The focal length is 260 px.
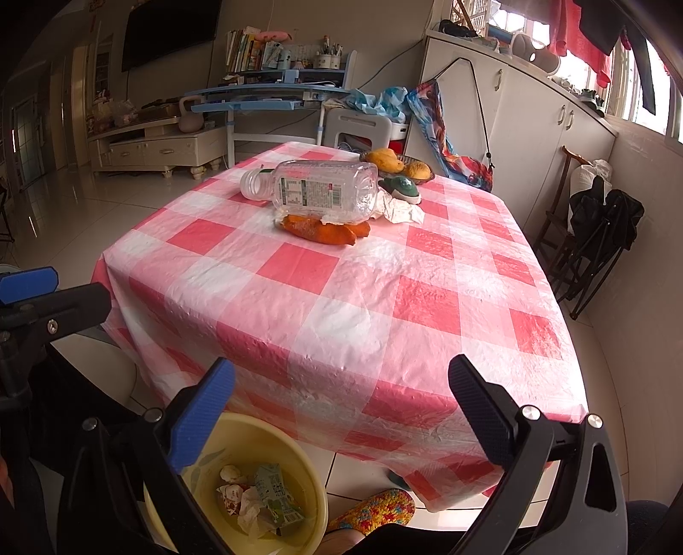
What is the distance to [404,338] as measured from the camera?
17.3cm

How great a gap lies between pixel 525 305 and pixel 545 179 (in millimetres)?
1308

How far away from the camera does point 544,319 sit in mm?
203

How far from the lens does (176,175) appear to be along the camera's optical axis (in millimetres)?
1394

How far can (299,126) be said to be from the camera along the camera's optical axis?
1.331m

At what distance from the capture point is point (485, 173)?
3.406 ft

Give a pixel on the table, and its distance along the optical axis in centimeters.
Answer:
(427, 308), 19.9 centimeters

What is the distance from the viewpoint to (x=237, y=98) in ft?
2.979

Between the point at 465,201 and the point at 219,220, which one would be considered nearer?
the point at 219,220

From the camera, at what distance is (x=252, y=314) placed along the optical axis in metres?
0.170

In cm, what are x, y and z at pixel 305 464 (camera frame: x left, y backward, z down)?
(3.9, -23.3, 19.0)

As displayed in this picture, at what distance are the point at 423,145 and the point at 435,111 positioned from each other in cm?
19.0

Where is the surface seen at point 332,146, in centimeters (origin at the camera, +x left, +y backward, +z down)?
(4.4, -119.7, -70.9)

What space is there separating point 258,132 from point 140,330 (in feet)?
5.190

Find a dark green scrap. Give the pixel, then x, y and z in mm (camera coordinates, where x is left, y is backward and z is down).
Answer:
[401,187], at (-73, -295, -120)

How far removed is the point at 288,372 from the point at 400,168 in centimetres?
40.0

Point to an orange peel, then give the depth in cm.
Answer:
[325,231], 23.7 cm

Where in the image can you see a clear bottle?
[316,190]

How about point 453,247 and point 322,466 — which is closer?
point 453,247

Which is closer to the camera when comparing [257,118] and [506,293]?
[506,293]

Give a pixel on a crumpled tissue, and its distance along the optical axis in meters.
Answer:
(401,207), 0.296 meters

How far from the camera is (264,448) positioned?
34.5 centimetres
